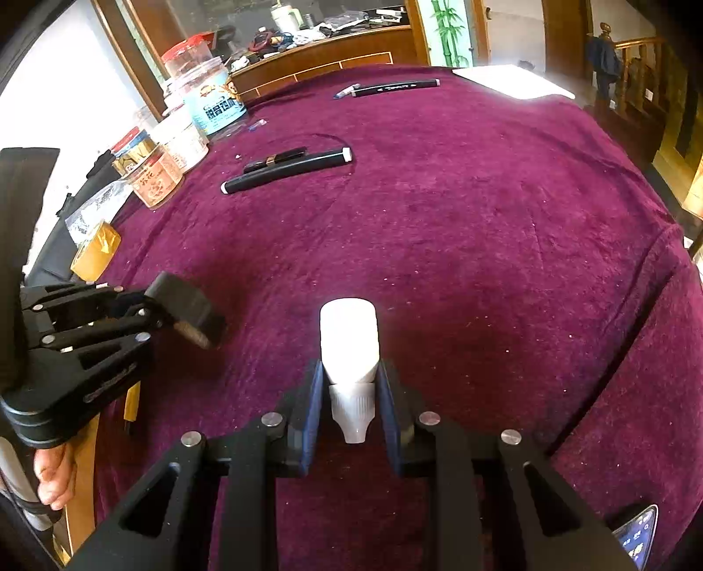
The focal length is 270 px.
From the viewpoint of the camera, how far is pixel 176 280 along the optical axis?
0.432 feet

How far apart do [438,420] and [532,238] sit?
0.136m

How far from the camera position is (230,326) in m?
0.168

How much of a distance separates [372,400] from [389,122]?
0.979ft

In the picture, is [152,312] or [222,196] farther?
[222,196]

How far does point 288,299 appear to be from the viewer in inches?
6.57

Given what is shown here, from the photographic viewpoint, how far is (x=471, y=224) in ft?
0.529

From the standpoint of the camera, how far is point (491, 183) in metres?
0.177

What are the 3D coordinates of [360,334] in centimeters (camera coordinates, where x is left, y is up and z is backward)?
(-0.4, -1.7, -11.4)

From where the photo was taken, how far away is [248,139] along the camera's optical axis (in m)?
0.358

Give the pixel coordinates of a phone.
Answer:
(637, 536)

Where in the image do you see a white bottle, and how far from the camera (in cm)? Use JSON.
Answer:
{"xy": [349, 343], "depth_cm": 11.2}

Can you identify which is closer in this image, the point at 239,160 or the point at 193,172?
the point at 239,160

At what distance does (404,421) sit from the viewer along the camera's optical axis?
0.076m

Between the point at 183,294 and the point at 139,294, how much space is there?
0.039 metres

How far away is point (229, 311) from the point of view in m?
0.175

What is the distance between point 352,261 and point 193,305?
10.0cm

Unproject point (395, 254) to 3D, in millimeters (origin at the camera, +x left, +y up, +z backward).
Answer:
(-27, 25, -164)

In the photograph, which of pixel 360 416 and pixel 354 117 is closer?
pixel 360 416
